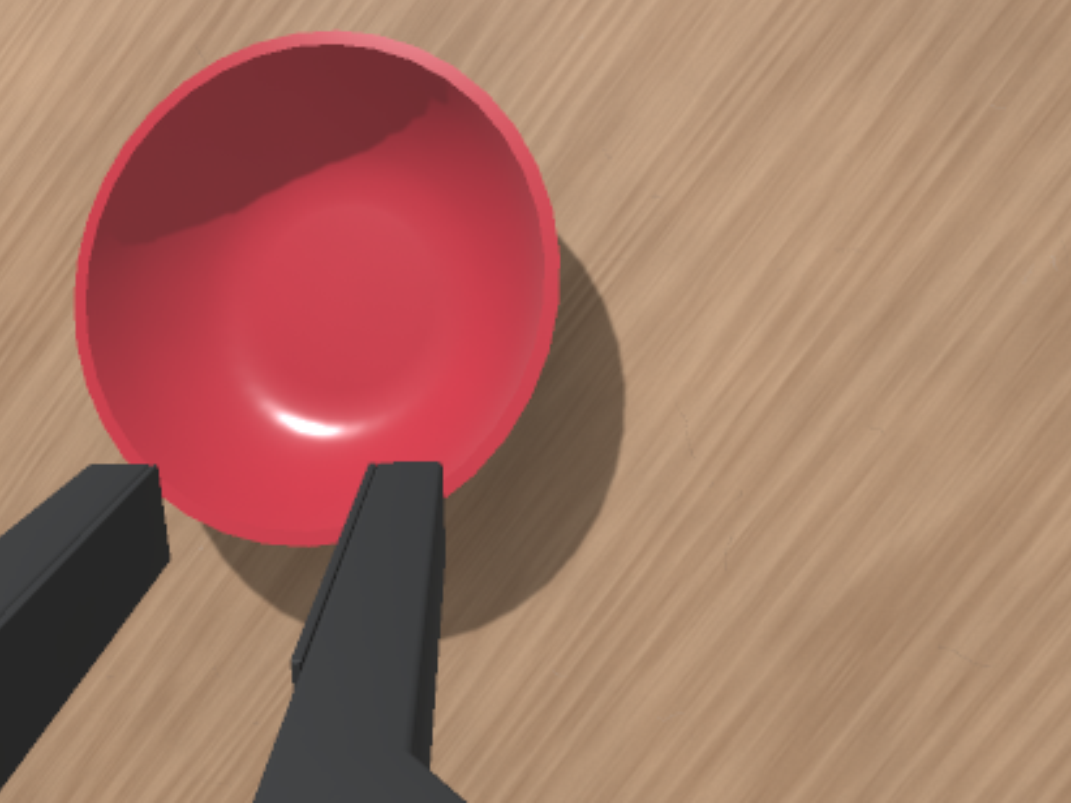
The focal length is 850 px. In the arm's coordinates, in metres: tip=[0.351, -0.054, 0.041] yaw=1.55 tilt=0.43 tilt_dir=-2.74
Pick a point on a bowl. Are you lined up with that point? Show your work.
Bowl: at (314, 282)
Where the gripper would land: (423, 481)
Gap right in the image ≈ -0.032 m
Gap up in the image ≈ 0.044 m
Image right, in the arm's axes = (cos(yaw), sin(yaw)) = (cos(1.55), sin(1.55)) = (0.021, 1.000)
Image up, in the arm's axes = (-sin(yaw), cos(yaw)) = (-1.000, 0.021)
Move = gap right × image right + gap up × image up = -0.032 × (0.021, 1.000) + 0.044 × (-1.000, 0.021) = (-0.045, -0.031) m
Goal = tip + move = (0.351, -0.054) + (-0.045, -0.031) = (0.306, -0.085) m
Distance to move = √((-0.045)² + (-0.031)²) = 0.055 m
Lined up (within 0.02 m)? 0.055 ≥ 0.02, so no
